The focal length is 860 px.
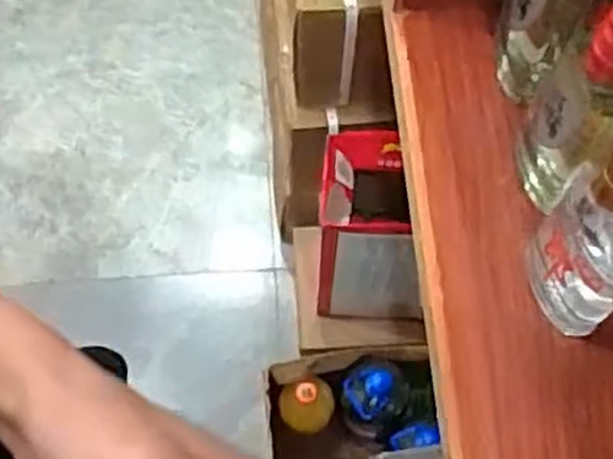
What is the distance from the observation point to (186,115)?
5.773 ft

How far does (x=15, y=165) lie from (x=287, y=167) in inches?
23.82

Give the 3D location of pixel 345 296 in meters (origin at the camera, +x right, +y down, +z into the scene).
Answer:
(0.061, 0.106, 1.349)

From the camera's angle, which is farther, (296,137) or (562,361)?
(296,137)

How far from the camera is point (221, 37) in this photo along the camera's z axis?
181.5cm

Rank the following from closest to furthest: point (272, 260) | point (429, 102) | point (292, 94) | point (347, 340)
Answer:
point (429, 102), point (292, 94), point (347, 340), point (272, 260)

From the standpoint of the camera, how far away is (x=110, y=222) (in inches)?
67.47

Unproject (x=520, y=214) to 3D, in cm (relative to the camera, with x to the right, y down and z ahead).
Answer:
(13.6, -0.9, 54.8)

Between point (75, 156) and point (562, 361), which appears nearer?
point (562, 361)

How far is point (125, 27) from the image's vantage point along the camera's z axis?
1830 millimetres

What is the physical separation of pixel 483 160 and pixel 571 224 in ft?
0.345

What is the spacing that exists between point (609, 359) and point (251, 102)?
1.330m

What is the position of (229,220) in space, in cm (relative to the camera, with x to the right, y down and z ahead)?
(-15.1, -1.6, 170.1)

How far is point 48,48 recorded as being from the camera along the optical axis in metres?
1.828

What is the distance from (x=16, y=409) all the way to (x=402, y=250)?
0.835m

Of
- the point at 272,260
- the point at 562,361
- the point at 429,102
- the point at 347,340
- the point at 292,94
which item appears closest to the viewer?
the point at 562,361

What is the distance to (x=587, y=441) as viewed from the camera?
0.490 metres

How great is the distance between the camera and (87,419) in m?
0.289

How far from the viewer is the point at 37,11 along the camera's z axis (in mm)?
1862

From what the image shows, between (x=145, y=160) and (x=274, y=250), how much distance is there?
322mm

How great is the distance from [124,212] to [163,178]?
4.07 inches

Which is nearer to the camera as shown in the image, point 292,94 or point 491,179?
point 491,179

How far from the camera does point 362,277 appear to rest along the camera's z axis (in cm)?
123.1
